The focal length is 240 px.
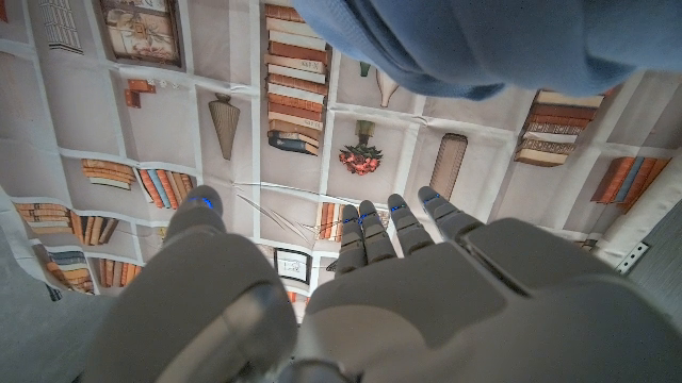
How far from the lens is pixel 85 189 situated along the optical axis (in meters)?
0.630

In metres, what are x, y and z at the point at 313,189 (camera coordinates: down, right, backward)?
(-0.031, -0.071, -0.594)

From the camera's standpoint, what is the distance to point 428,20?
8.3 centimetres

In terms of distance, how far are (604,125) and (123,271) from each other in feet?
4.214

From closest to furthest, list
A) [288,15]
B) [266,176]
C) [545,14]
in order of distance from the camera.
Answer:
1. [545,14]
2. [288,15]
3. [266,176]

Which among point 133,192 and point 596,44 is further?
point 133,192

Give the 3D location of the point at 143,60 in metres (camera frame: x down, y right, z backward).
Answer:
(-0.280, -0.422, -0.501)

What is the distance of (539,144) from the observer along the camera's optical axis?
50.0cm

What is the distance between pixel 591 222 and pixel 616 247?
6.4 cm

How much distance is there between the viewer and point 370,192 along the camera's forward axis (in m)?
0.584

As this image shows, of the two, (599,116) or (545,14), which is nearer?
(545,14)

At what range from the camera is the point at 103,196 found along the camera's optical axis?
0.634 meters

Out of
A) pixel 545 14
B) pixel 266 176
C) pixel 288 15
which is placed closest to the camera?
pixel 545 14

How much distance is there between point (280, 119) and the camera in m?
0.536

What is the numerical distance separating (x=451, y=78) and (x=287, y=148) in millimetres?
498

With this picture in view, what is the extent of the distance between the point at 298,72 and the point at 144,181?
476 millimetres

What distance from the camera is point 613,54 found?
70 mm

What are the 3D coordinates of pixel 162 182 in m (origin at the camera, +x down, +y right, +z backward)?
(-0.050, -0.469, -0.617)

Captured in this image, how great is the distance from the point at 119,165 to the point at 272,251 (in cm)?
42.8

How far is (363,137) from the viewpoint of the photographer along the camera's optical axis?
0.536 meters

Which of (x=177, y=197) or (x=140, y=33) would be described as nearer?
(x=140, y=33)

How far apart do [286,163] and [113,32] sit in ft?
1.315

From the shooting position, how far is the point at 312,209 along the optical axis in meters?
0.614
